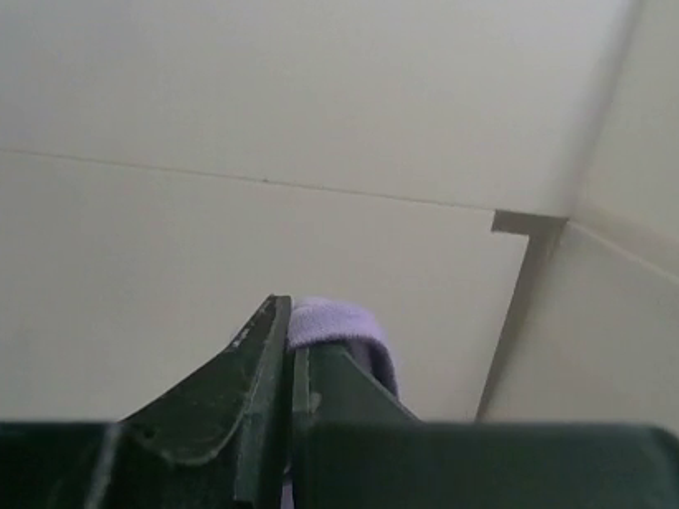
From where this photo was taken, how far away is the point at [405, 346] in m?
0.981

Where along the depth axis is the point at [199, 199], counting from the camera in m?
0.774

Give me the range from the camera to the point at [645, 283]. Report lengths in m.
0.826

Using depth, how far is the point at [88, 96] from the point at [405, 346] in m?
0.565

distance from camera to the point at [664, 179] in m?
0.808

